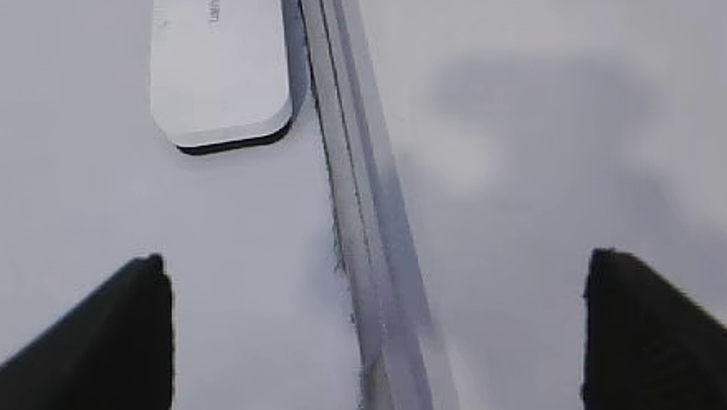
how far do the fingers have to go forward to get to the eraser located at (222, 42)
No need to be exact. 26cm
Compute the lateral displacement of the eraser located at (222, 42) from the center of the fingertips. No need to be exact. Left by 7cm
